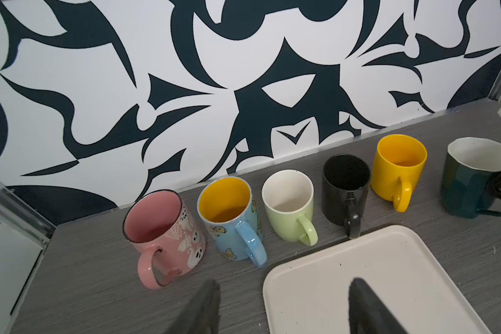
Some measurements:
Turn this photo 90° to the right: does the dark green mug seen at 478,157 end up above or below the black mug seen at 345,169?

below

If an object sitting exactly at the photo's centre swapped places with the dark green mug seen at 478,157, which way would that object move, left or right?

right

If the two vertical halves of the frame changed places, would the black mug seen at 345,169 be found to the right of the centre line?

no

